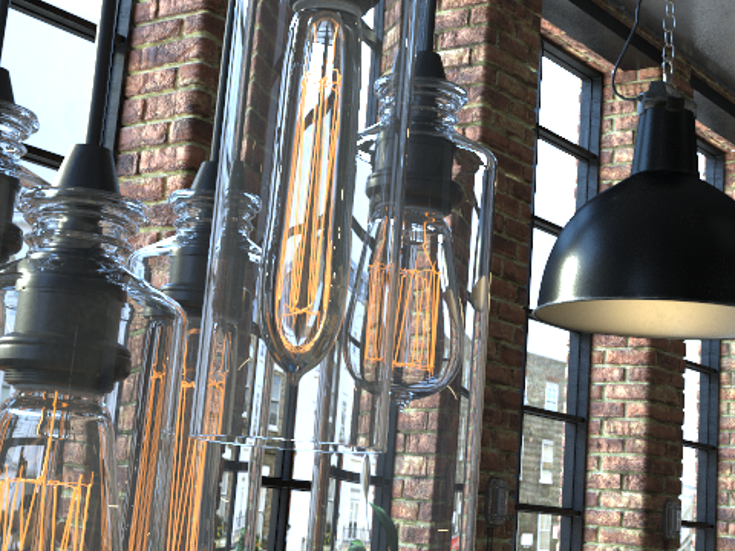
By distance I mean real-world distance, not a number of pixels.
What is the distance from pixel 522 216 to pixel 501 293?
0.28 m

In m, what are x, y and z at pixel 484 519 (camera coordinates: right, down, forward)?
(0.35, 0.72, 4.03)

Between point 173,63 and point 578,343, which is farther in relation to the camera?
point 578,343

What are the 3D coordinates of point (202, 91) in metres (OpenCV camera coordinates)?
(-0.39, -0.43, 3.16)

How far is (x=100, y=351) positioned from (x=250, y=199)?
0.13 metres

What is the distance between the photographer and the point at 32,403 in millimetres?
408

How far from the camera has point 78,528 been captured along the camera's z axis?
41 cm

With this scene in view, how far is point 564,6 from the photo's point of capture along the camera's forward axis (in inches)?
183

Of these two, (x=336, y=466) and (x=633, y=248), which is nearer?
(x=336, y=466)

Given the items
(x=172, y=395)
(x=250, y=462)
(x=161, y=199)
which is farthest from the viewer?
(x=161, y=199)

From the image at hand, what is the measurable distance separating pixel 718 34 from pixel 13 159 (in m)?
4.87

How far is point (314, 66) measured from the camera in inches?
20.8

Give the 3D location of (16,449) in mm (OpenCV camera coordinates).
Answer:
(-104, 52, 406)

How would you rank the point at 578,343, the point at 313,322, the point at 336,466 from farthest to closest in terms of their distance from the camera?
the point at 578,343 → the point at 336,466 → the point at 313,322

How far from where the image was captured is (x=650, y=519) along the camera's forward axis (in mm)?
4899

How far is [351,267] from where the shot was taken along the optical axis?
1.71ft

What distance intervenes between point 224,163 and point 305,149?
1.6 inches

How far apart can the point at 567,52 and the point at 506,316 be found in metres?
1.37

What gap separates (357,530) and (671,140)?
2.32m

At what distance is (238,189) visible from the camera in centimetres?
53

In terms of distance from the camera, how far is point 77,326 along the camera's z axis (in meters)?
0.41

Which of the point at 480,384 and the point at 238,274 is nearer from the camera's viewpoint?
the point at 238,274

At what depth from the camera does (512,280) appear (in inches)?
166
